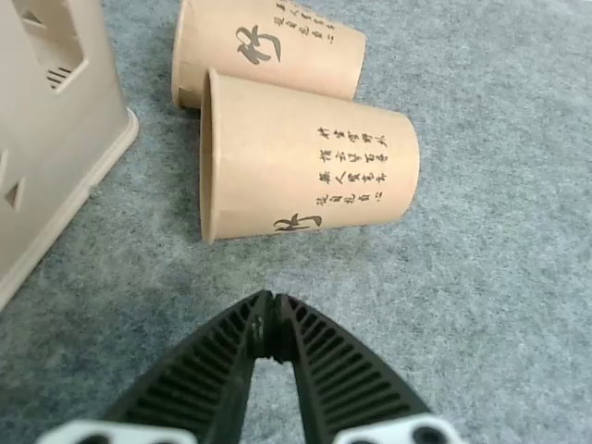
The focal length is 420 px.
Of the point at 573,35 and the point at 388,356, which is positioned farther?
the point at 573,35

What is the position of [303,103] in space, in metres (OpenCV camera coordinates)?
(-0.001, -0.048, 0.166)

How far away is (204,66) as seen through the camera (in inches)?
7.59

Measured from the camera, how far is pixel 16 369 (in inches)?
6.10

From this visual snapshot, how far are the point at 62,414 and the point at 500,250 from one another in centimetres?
21.0

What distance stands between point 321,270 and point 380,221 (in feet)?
0.12

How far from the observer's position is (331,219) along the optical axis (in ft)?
0.58

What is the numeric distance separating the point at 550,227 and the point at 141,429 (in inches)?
9.17

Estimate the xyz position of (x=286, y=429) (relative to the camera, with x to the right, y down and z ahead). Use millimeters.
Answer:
(-8, 80, 161)

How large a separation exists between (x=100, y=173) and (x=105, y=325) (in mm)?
76

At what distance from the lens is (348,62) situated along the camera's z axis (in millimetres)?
206

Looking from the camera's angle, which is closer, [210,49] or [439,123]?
[210,49]

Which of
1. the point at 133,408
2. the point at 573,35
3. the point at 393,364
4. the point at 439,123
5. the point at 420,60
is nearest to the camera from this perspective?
the point at 133,408

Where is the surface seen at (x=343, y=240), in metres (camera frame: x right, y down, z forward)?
(0.018, 0.009, 0.208)

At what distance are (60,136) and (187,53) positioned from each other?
0.07m

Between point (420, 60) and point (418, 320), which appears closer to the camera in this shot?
point (418, 320)

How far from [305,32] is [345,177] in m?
0.08

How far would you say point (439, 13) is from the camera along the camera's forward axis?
0.33 metres

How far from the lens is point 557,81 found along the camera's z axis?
12.14 inches

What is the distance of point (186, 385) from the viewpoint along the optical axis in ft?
0.28

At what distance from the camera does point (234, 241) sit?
197 millimetres

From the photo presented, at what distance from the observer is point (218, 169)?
0.471 feet

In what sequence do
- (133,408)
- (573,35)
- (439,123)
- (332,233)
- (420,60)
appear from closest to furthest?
(133,408) → (332,233) → (439,123) → (420,60) → (573,35)
